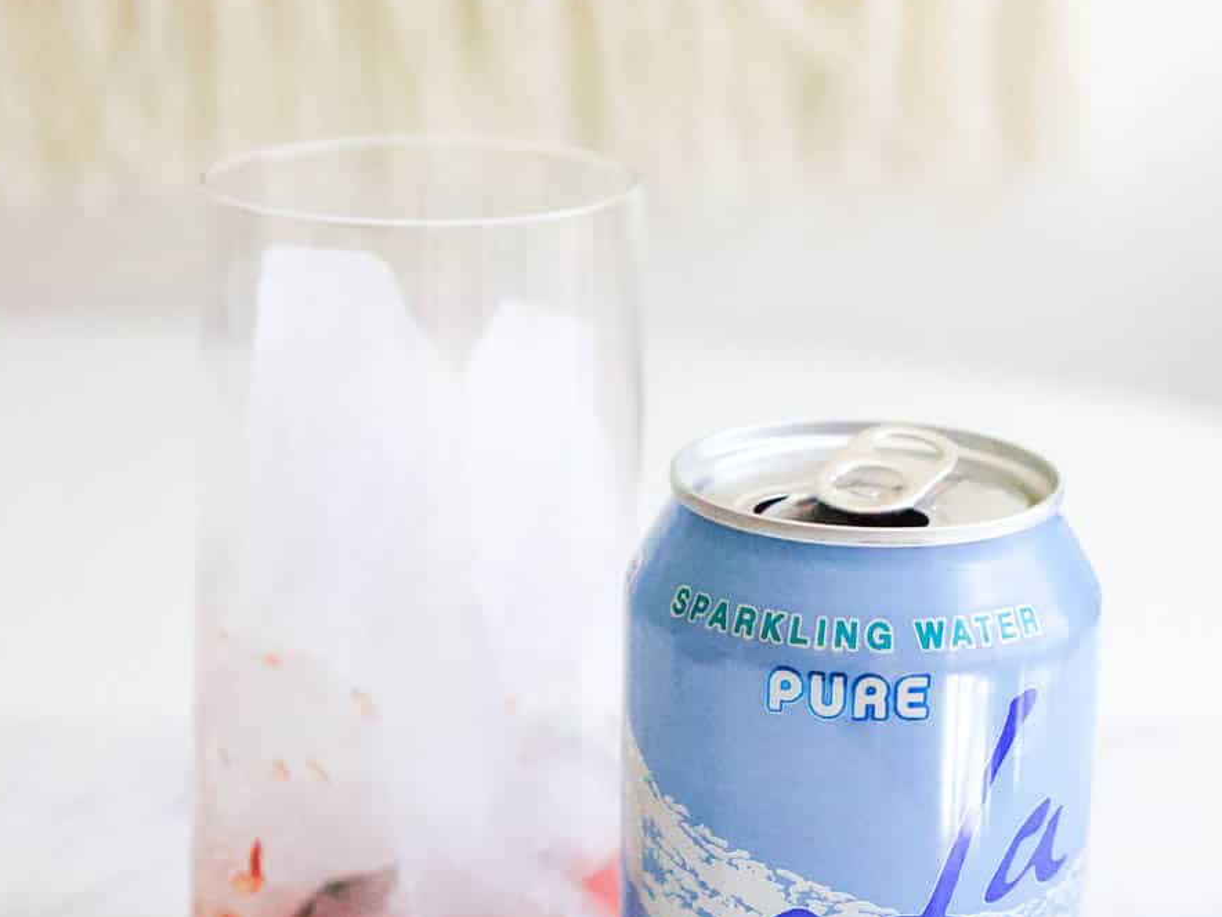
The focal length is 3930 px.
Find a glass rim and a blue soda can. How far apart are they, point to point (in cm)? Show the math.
Glass rim: at (426, 145), depth ≈ 61.5 cm
Blue soda can: at (853, 878), depth ≈ 51.5 cm
Offset in the image plane ≈ 11.8 cm
Depth offset = 61.5 - 51.5 = 10.0 cm
Total distance = sqrt(offset in the image plane^2 + depth offset^2) = sqrt(11.8^2 + 10.0^2) = 15.5 cm
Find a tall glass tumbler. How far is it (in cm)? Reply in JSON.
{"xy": [411, 639], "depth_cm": 57.7}
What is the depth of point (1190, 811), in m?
0.704
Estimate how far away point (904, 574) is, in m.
0.513
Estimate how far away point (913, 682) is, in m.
0.511
